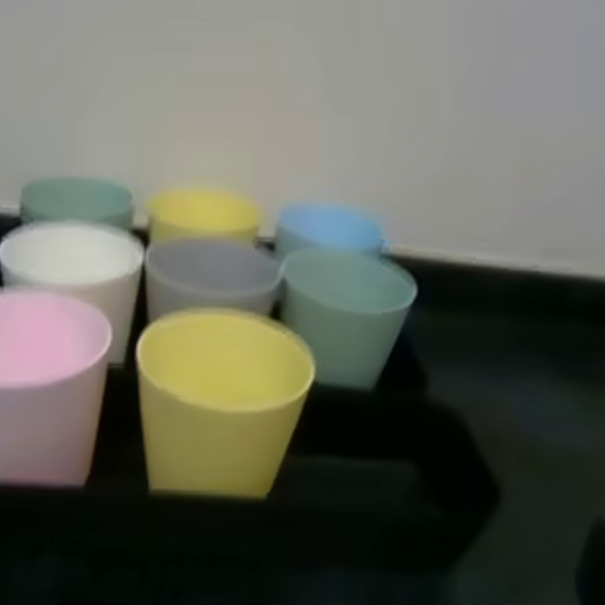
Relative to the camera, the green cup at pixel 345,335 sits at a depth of 35.3 cm.
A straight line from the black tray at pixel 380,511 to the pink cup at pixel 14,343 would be 18.3 cm long.
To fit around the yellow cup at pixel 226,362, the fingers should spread 6.5 cm.
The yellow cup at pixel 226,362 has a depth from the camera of 30.3 cm.
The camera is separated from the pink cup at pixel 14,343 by 29.8 cm.
